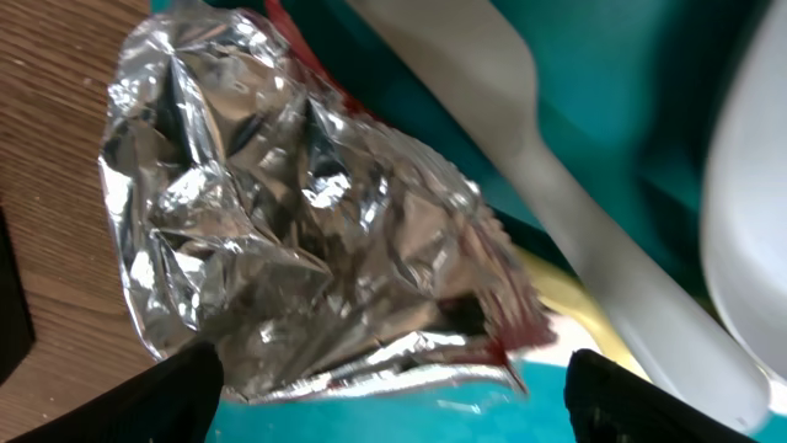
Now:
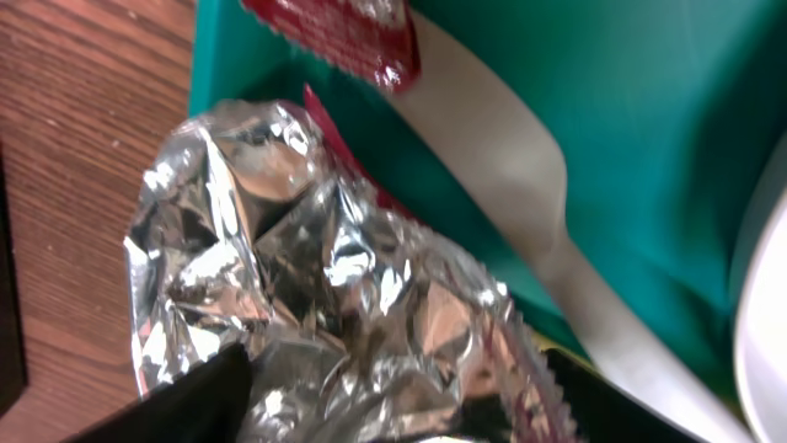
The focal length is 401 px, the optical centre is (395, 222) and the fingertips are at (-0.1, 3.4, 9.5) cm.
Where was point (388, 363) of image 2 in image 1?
[370, 276]
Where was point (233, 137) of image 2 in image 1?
[195, 49]
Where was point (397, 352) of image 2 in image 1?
[378, 265]
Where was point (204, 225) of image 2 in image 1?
[178, 146]
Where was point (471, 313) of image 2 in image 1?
[445, 216]
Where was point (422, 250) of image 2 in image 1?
[395, 159]
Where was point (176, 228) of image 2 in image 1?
[150, 149]
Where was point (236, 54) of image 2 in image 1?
out of view
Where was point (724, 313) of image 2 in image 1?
[695, 212]
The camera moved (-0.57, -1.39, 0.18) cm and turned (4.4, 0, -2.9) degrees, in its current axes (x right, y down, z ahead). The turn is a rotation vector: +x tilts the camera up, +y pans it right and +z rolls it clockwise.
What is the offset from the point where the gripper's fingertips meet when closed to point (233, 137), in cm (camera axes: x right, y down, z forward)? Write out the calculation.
In image 1: (195, 49)
Lens distortion: small
Corrected for the turn = (195, 49) rotated by (-4.4, 0, 2.9) degrees = (209, 75)
Disparity in y = 75 − 137 = -62 px
Pixels from centre = 75 − 222 = -147 px
Depth = (focal length × move down − pixels from centre × move ahead) / disparity = (401 × (-1.39) − (-147) × 0.18) / (-62) = (-557.39 − (-26.46)) / (-62) = -530.93 / (-62) = 8.6 cm
Right of the camera = (x − centre x) × depth / focal length = (233 − 395) × 8.6 / 401 = -3.5 cm
Down from the camera = (y − centre y) × depth / focal length = (137 − 222) × 8.6 / 401 = -1.8 cm
Offset = (right, down, depth) − fingertips = (-3.5, -1.8, 8.6) − (-0.1, 3.4, 9.5) = (-3.4, -5.2, -0.9) cm
If I closed now, would that point be between the fingertips? no
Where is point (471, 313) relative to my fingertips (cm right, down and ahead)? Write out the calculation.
In image 1: (445, 216)
Lens distortion: small
Corrected for the turn = (445, 216) rotated by (-4.4, 0, 2.9) degrees = (445, 249)
Disparity in y = 249 − 313 = -64 px
Pixels from centre = 249 − 222 = 27 px
Depth = (focal length × move down − pixels from centre × move ahead) / disparity = (401 × (-1.39) − 27 × 0.18) / (-64) = (-557.39 − 4.86) / (-64) = -562.25 / (-64) = 8.8 cm
Right of the camera = (x − centre x) × depth / focal length = (471 − 395) × 8.8 / 401 = 1.7 cm
Down from the camera = (y − centre y) × depth / focal length = (313 − 222) × 8.8 / 401 = 2.0 cm
Offset = (right, down, depth) − fingertips = (1.7, 2.0, 8.8) − (-0.1, 3.4, 9.5) = (1.8, -1.4, -0.7) cm
If I closed now, would that point be between the fingertips? maybe
